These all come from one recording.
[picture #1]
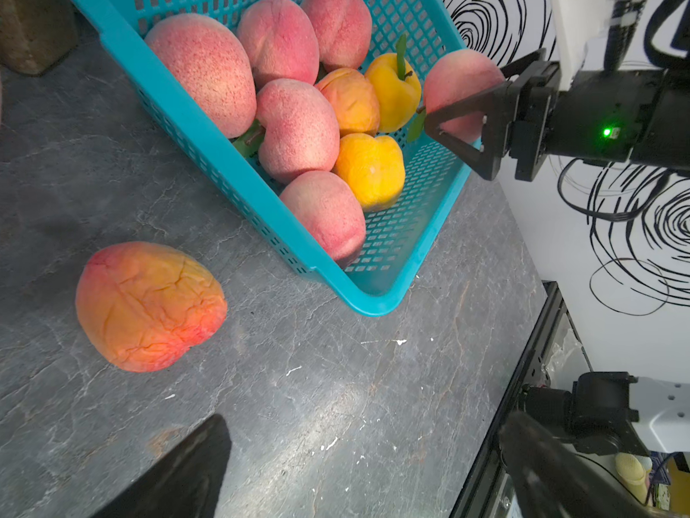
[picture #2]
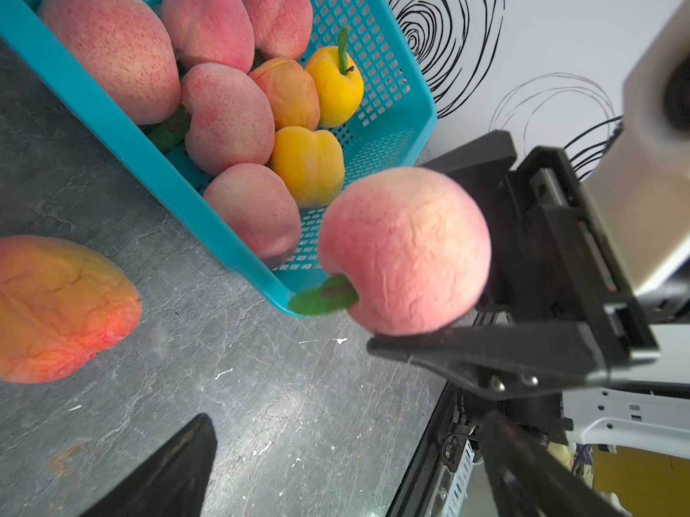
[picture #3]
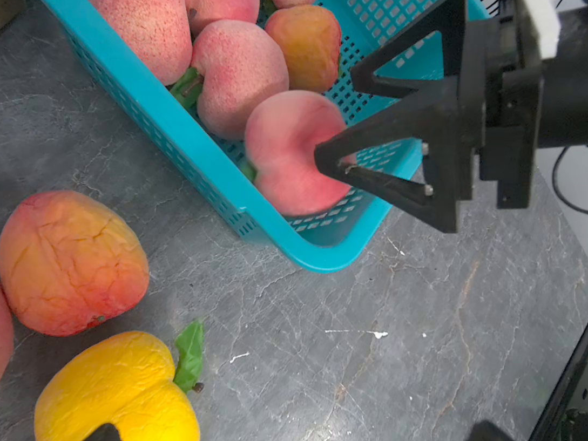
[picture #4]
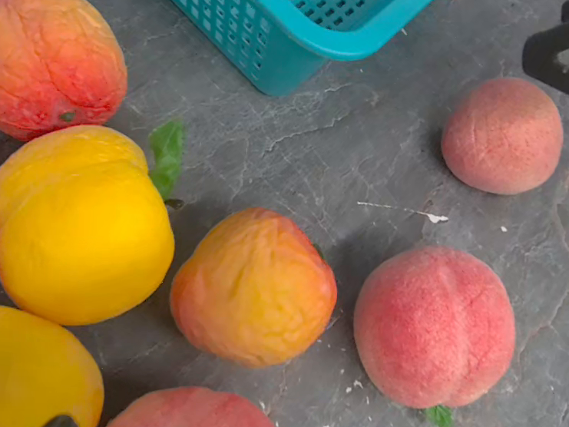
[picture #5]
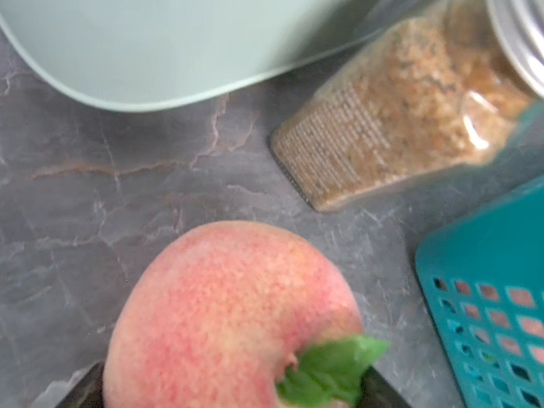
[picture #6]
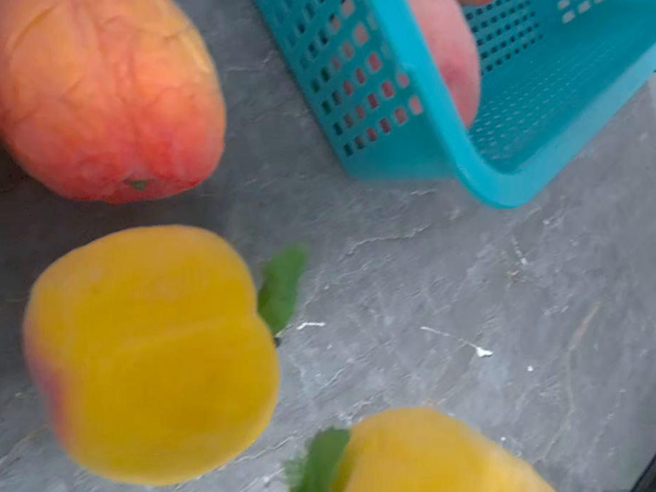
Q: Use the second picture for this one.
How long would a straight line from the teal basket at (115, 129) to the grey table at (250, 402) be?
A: 8.3 inches
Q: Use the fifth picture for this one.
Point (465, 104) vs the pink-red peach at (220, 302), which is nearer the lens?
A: the pink-red peach at (220, 302)
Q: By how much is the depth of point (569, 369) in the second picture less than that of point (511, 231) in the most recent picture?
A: 10.0 inches
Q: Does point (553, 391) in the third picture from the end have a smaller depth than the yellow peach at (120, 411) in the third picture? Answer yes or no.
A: no
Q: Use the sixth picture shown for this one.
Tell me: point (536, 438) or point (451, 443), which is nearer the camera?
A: point (451, 443)
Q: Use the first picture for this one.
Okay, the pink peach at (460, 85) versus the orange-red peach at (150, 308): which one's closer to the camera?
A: the orange-red peach
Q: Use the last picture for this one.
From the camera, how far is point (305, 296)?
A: 9.8 inches
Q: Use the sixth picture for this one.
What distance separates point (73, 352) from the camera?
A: 5.4 inches
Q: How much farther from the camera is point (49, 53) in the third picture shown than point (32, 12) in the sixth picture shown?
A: 4.2 inches
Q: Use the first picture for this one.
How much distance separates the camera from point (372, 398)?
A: 11.7 inches
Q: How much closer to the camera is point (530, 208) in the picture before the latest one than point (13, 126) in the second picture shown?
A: 2.0 inches
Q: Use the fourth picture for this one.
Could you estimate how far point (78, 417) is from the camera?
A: 7.7 inches
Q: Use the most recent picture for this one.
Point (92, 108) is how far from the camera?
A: 6.2 inches
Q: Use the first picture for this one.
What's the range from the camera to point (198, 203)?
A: 9.7 inches
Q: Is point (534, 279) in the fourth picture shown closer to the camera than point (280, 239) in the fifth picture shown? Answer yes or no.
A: no
